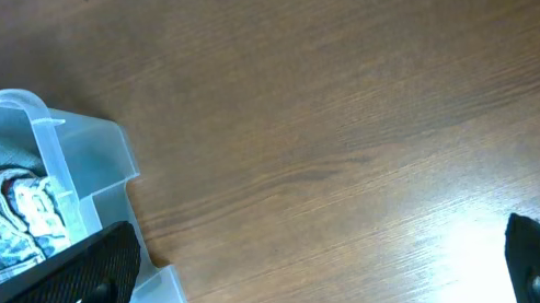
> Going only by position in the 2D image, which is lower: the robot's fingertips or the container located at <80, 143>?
The robot's fingertips are lower in the 2D image.
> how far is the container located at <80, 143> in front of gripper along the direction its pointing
Estimated 181 millimeters.
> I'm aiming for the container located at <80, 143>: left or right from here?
Left, no doubt.
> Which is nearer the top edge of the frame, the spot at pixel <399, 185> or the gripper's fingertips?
The spot at pixel <399, 185> is nearer the top of the frame than the gripper's fingertips.
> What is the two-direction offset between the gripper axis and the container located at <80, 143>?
It's 188 millimeters left and 74 millimeters down.
